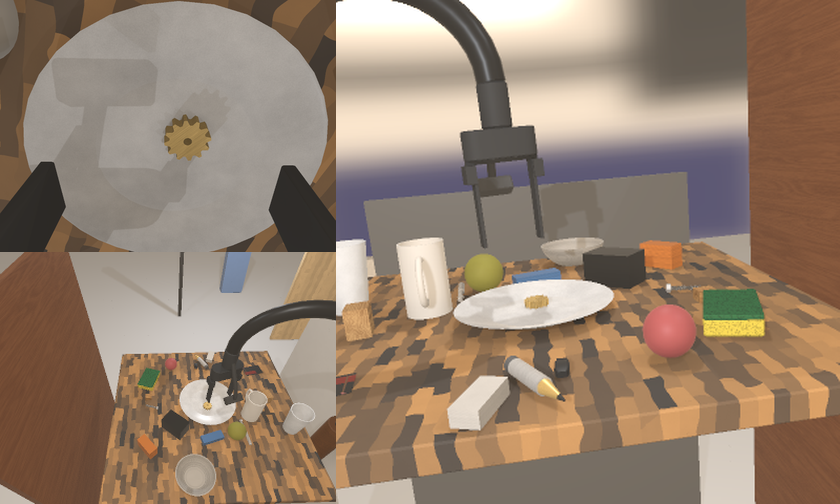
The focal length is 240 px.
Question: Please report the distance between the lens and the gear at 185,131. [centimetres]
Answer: Around 18.0 cm.

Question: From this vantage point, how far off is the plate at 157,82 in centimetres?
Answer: The camera is 17.2 cm from the plate at 157,82.

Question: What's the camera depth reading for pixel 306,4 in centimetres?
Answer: That's 15.3 cm.

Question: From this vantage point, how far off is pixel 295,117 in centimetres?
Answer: About 17.7 cm from the camera.

